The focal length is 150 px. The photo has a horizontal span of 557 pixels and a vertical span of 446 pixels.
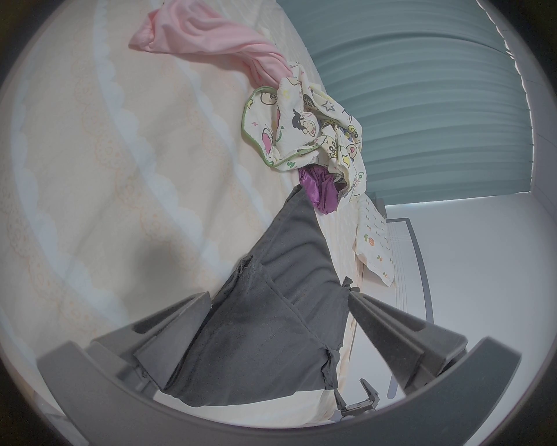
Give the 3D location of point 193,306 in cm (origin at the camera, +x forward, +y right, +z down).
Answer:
(7.5, -5.0, 4.9)

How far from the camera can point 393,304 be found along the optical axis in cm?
65.3

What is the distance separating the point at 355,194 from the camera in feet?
1.015

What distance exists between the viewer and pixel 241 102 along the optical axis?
150 millimetres

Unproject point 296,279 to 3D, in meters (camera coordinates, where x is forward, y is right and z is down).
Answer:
(0.216, 0.028, 0.083)

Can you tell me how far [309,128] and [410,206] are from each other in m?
1.689

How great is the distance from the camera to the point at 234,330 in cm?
11.6

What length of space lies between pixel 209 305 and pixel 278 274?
0.318 ft

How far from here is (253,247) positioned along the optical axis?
6.15 inches

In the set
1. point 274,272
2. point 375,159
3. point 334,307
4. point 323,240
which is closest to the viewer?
point 274,272

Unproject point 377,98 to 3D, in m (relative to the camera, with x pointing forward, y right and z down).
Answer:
(0.894, 0.848, -1.058)

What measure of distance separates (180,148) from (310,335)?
0.341m

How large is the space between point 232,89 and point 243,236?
173mm

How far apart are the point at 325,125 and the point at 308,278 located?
0.864ft

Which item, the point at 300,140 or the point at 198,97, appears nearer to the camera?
the point at 198,97

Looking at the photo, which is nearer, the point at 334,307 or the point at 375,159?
the point at 334,307

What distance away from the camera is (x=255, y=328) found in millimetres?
136

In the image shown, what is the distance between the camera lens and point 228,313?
0.384 ft

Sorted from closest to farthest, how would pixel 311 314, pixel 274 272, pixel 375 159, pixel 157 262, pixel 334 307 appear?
pixel 157 262 < pixel 274 272 < pixel 311 314 < pixel 334 307 < pixel 375 159

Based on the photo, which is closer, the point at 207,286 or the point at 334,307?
the point at 207,286

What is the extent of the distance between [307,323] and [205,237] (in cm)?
24.0

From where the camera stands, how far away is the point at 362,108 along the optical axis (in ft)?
3.310

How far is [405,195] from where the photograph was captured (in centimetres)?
130.5
